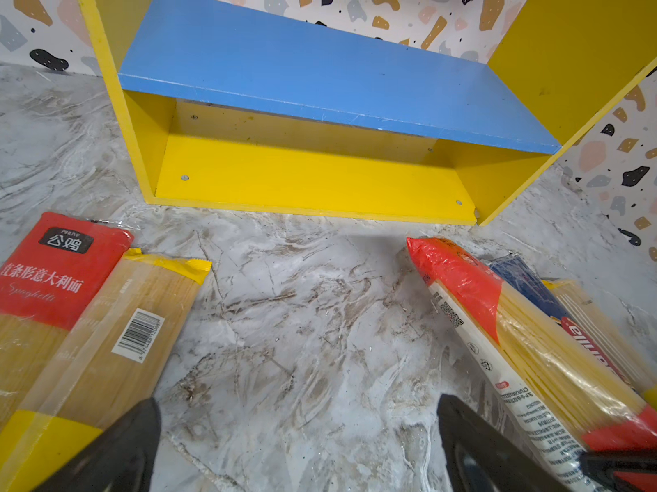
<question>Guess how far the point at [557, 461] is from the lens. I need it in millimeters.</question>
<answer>Approximately 230 millimeters.</answer>
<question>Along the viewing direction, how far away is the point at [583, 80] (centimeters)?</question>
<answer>Maybe 36.3 centimeters.</answer>
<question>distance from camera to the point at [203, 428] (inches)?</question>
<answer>Roughly 8.6 inches.</answer>
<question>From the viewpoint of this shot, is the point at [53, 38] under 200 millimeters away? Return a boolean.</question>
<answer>false</answer>
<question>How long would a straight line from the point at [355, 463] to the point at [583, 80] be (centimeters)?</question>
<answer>I get 46.6 centimeters.</answer>
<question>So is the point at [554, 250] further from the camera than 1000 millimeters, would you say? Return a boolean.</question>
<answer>false</answer>
